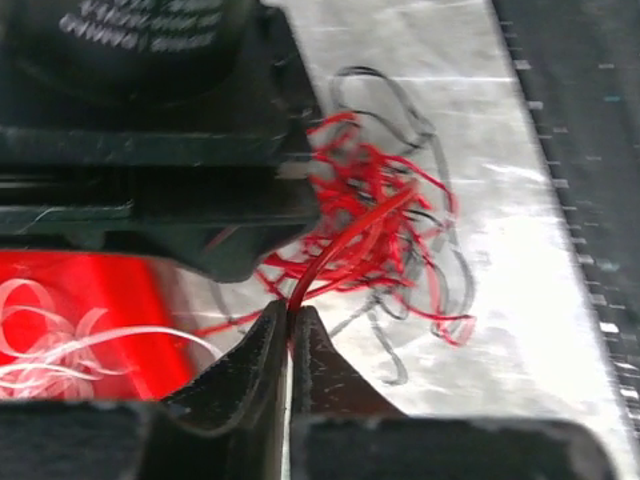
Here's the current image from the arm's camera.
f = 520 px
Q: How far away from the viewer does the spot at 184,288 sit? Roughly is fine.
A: approx. 29 cm
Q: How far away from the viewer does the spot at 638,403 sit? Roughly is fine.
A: approx. 27 cm
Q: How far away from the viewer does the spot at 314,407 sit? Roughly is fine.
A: approx. 8 cm
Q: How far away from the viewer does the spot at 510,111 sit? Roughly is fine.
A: approx. 26 cm
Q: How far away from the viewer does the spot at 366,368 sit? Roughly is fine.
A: approx. 29 cm
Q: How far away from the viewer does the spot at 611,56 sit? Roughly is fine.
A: approx. 25 cm
